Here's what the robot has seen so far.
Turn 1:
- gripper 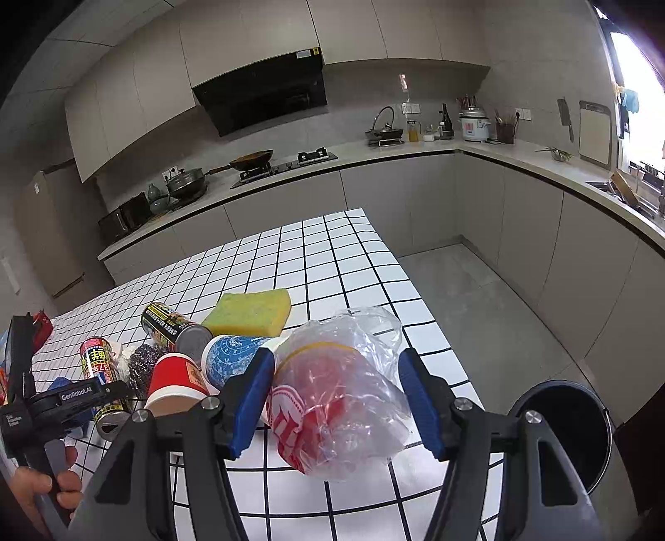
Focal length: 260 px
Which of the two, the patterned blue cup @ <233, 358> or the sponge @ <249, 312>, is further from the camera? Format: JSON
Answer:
{"answer": "sponge"}
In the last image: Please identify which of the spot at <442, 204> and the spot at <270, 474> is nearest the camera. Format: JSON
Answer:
{"answer": "spot at <270, 474>"}
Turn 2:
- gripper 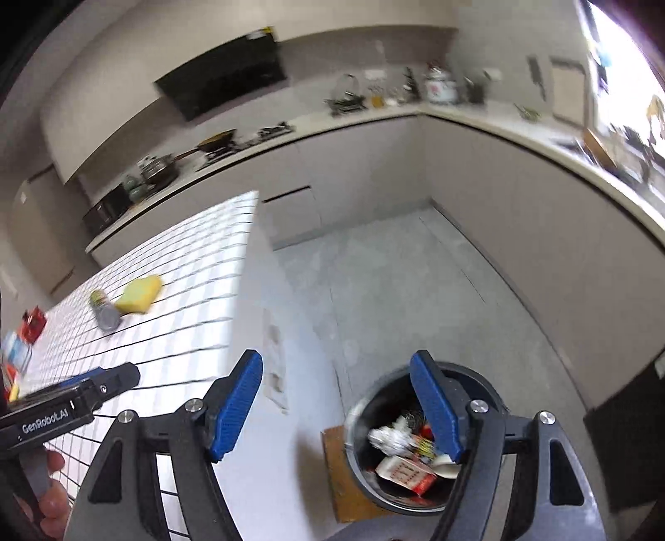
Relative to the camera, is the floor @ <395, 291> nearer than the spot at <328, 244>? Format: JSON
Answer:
{"answer": true}
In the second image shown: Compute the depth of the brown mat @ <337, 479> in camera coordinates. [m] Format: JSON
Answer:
{"answer_m": 0.451}
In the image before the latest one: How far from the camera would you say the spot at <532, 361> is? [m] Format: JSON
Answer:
{"answer_m": 0.922}
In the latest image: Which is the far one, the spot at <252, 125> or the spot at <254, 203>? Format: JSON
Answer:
{"answer": "spot at <252, 125>"}
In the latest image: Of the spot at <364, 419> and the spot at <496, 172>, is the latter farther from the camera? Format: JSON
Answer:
{"answer": true}
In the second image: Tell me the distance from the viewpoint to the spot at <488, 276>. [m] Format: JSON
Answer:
{"answer_m": 1.231}
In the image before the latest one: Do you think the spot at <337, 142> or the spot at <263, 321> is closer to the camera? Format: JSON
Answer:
{"answer": "spot at <263, 321>"}
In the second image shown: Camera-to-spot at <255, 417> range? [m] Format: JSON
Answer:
{"answer_m": 0.266}
